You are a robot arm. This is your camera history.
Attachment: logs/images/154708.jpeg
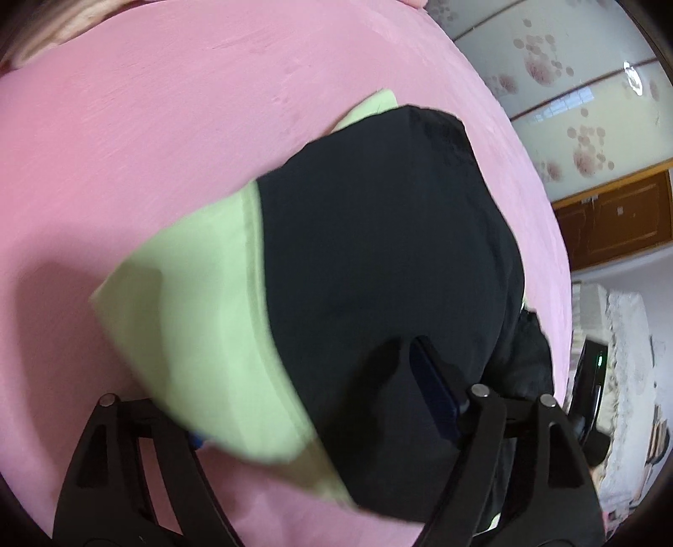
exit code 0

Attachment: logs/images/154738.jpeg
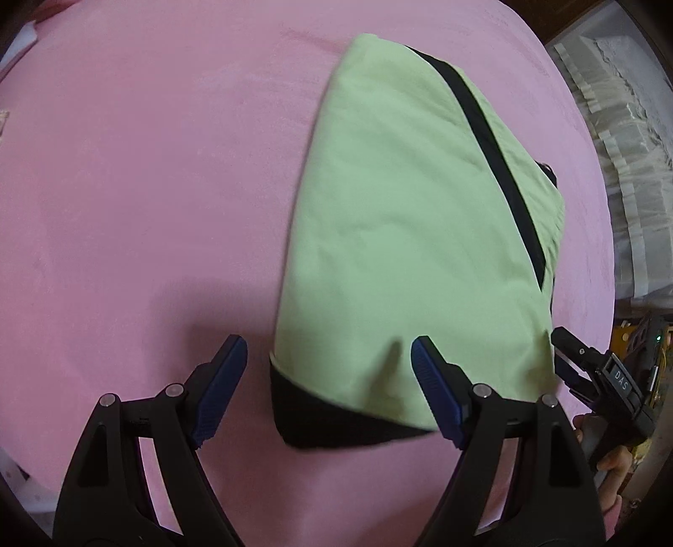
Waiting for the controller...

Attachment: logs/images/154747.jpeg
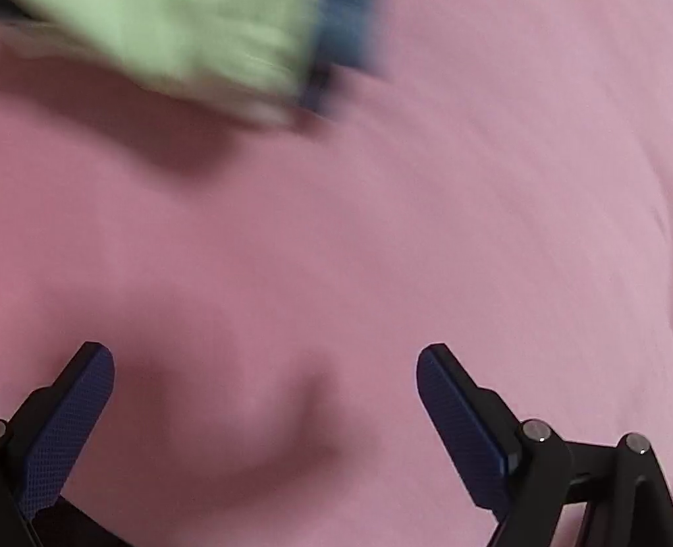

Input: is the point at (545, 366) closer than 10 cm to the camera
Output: No
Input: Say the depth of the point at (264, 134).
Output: Approximately 20.6 cm.
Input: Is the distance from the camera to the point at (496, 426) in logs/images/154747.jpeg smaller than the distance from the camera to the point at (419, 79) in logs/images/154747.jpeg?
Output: Yes
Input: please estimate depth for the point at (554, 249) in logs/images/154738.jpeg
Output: Looks like 23.5 cm.
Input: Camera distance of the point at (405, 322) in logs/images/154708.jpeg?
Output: I'd estimate 15.1 cm.
